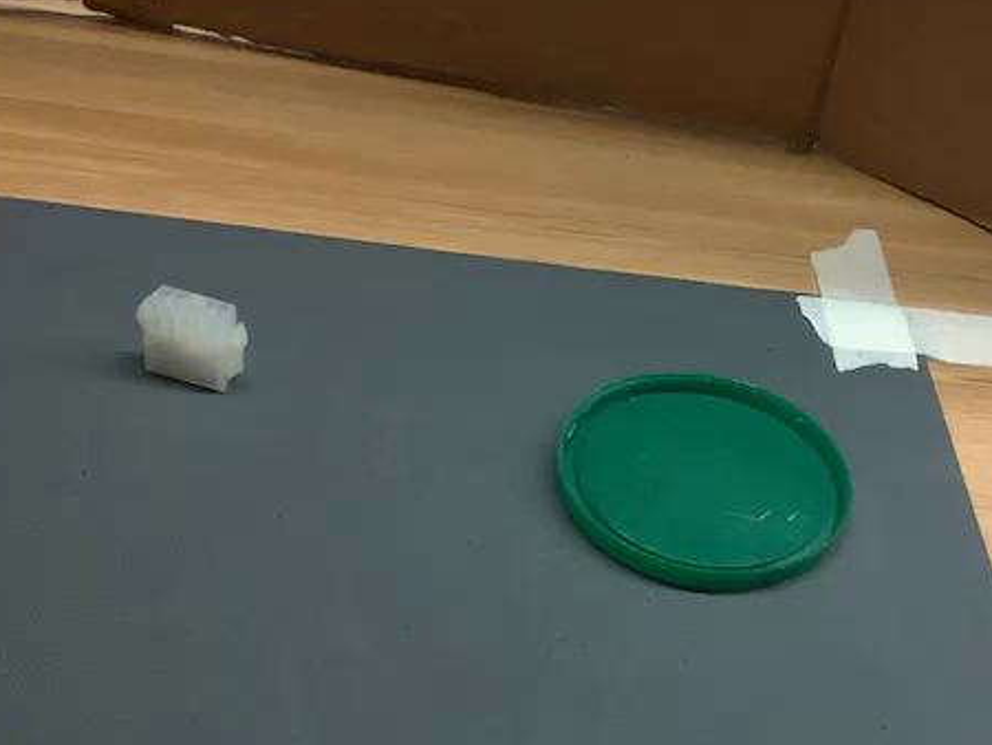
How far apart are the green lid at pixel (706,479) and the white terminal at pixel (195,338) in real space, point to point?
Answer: 15.2 centimetres
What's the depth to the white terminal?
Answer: 38.4 centimetres
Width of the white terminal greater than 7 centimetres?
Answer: nope
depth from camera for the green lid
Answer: 39.6 centimetres
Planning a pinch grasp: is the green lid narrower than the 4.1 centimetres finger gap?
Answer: nope
